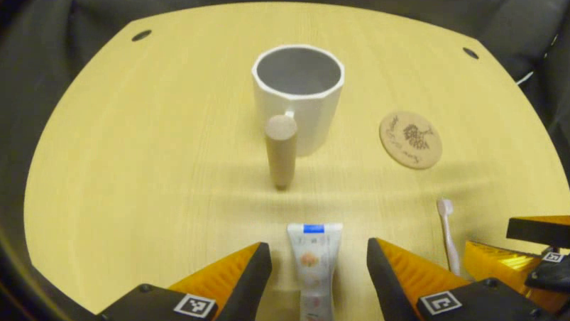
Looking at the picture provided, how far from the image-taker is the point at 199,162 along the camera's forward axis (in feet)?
0.78

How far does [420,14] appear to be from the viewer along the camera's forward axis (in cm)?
43.3

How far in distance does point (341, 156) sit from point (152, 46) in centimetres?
46.1

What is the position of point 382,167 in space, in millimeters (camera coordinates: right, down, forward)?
(109, 10, 239)

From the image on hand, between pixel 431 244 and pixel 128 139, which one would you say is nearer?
pixel 431 244

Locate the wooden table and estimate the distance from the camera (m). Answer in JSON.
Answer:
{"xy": [148, 172], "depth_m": 0.228}

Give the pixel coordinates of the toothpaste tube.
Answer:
[314,286]

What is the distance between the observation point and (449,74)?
13.61 inches

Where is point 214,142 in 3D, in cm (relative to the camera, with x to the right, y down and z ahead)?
(-8.1, -2.3, 25.1)

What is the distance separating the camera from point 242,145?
24.9 centimetres

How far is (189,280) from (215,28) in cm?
50.0

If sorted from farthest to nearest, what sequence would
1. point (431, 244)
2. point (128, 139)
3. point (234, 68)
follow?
point (234, 68), point (128, 139), point (431, 244)

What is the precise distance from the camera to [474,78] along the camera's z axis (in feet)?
1.15

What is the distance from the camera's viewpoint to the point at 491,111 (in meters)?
0.30

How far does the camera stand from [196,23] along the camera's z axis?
1.353 ft

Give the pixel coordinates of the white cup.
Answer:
(298, 93)

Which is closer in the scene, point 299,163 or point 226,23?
point 299,163

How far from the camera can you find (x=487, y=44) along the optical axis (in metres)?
0.43

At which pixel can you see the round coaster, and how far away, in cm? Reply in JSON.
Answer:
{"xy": [409, 140], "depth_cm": 25.5}

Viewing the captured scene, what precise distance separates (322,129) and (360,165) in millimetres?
70

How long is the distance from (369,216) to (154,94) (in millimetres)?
344

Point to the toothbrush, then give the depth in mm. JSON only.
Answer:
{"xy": [448, 231], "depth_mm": 191}
